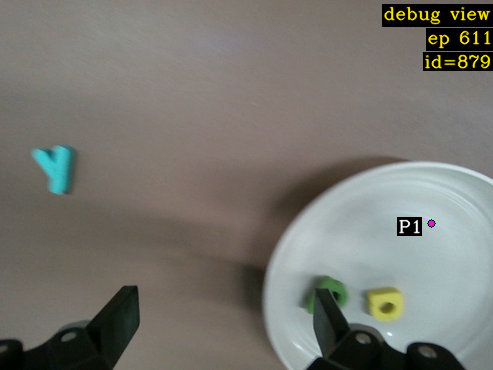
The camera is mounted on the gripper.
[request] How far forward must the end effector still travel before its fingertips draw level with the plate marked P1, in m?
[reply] 0.054 m forward.
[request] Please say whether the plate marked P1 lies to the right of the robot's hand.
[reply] yes
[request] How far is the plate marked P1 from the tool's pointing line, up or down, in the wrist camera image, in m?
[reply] You need 0.027 m up.
